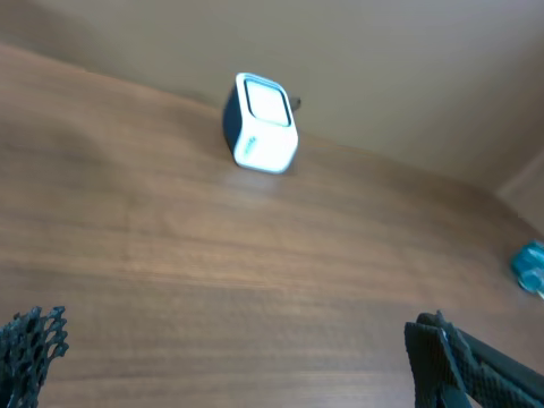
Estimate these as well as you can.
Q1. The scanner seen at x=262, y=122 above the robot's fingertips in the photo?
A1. yes

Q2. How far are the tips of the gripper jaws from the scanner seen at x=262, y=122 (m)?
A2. 0.421 m

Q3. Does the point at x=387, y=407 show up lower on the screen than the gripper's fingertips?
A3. yes

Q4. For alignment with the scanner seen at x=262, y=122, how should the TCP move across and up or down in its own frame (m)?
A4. 0.045 m right and 0.046 m down

